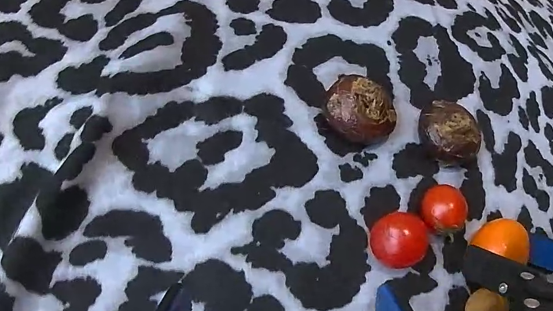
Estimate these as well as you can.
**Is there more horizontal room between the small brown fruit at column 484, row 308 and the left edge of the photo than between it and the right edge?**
yes

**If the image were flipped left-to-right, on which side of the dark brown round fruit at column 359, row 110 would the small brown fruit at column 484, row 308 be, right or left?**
left

